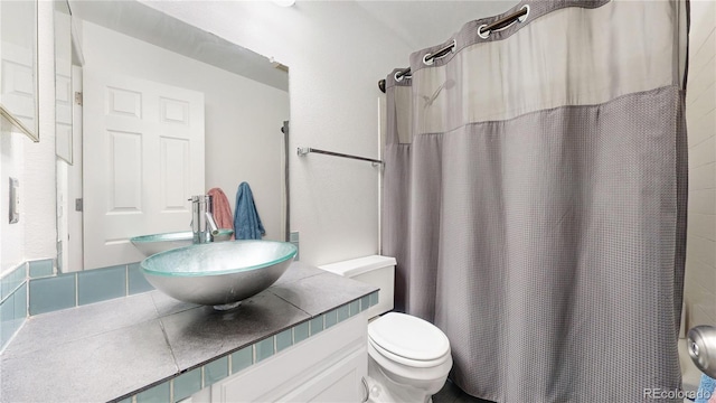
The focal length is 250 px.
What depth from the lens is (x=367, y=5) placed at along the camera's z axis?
162 cm

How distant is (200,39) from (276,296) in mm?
1054

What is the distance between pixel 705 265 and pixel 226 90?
224cm

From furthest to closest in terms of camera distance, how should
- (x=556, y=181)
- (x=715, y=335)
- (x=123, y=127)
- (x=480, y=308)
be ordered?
(x=480, y=308)
(x=556, y=181)
(x=123, y=127)
(x=715, y=335)

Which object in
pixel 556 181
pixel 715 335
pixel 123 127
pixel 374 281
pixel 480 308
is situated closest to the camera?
pixel 715 335

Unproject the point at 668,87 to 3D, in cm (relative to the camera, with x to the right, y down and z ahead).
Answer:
(104, -38, 83)

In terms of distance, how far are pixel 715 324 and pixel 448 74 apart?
1565 mm

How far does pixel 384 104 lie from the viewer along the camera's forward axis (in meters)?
1.77

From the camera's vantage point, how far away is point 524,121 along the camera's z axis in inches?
43.3

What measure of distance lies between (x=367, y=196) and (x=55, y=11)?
1.45 meters

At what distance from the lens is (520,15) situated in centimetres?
110

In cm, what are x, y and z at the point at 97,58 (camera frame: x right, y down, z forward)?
(-84, -46, 80)

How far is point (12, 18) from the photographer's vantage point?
22.5 inches

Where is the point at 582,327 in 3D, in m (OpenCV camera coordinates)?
(0.91, 0.51, 1.00)

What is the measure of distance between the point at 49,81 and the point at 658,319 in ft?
6.72

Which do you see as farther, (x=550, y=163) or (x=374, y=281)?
(x=374, y=281)

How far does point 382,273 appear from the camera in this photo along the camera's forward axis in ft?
5.16

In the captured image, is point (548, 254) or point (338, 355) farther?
point (548, 254)

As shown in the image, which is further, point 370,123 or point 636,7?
point 370,123

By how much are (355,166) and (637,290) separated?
53.0 inches

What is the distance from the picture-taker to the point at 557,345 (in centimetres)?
104

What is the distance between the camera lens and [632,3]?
893 mm

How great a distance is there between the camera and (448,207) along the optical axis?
1314mm
